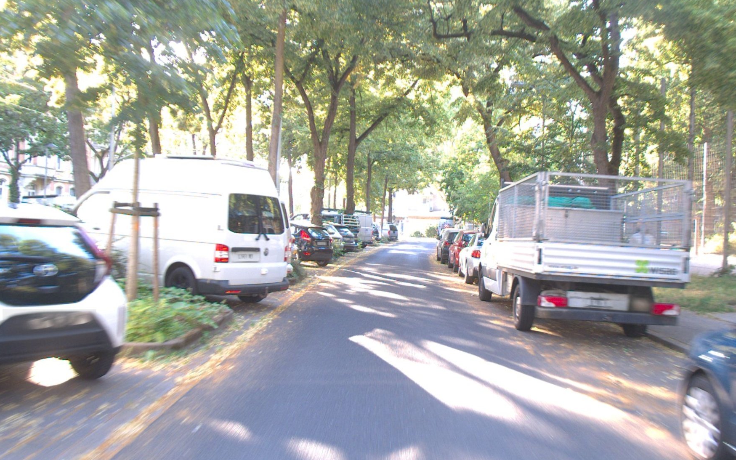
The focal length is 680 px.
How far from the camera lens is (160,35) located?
8.36 m

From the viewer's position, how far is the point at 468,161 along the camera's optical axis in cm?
7191

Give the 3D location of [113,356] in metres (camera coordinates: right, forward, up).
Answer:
(-2.31, 6.24, -1.10)

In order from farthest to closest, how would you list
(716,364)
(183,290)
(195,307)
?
(183,290), (195,307), (716,364)

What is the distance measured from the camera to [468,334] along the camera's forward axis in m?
9.60

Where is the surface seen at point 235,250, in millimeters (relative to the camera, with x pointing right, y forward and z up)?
(-2193, 11297, -318)

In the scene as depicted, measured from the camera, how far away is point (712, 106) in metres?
14.2

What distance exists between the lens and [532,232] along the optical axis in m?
9.61

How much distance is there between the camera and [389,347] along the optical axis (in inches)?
335

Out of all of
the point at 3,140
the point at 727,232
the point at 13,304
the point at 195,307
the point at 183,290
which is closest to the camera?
the point at 13,304

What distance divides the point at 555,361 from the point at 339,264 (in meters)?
18.6

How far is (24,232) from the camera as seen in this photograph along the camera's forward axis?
5.58m

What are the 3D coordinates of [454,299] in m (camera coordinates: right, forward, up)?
(1.89, 14.77, -1.43)

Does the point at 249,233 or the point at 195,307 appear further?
the point at 249,233

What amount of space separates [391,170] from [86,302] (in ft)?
180

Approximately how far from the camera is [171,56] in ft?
30.4

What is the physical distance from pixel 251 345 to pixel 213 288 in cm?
288

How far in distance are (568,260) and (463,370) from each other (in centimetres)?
279

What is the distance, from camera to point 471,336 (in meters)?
9.50

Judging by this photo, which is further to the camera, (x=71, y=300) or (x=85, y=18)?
(x=85, y=18)

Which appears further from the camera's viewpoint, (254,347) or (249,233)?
(249,233)

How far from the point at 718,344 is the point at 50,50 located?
26.5ft

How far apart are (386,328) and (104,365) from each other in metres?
4.81
